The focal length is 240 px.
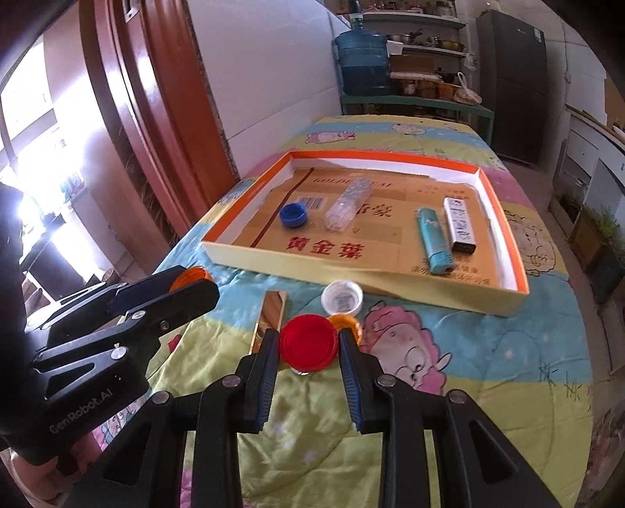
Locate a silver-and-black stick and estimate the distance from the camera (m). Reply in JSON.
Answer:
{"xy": [461, 223], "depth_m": 0.209}

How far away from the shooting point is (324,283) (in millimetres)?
202

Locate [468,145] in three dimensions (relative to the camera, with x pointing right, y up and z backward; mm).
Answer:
(360, 292, -403)

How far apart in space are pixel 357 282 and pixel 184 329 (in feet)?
0.528

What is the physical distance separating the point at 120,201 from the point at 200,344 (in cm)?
52.1

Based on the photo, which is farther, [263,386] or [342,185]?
[342,185]

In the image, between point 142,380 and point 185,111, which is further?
point 185,111

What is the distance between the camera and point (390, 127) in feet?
1.656

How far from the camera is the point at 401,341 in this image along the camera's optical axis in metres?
0.159

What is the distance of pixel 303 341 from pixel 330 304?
2.73 inches

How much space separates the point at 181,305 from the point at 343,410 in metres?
0.115

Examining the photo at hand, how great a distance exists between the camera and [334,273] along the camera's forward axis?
0.611 feet

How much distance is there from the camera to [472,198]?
251 millimetres

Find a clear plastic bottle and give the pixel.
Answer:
(350, 207)

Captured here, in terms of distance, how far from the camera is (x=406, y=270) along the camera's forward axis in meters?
0.200

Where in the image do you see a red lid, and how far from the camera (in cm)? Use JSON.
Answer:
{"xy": [309, 343], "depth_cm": 11.7}

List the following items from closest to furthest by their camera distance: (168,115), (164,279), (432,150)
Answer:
(164,279) → (168,115) → (432,150)

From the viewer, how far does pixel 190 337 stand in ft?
0.621

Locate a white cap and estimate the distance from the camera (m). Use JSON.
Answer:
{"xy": [343, 299], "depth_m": 0.187}

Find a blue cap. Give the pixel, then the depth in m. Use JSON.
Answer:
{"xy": [293, 215], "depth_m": 0.269}

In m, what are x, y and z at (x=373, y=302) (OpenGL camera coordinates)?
(0.050, -0.023, -0.185)

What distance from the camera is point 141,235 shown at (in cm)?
52.7

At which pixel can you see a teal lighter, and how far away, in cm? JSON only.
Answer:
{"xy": [434, 238], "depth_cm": 20.0}
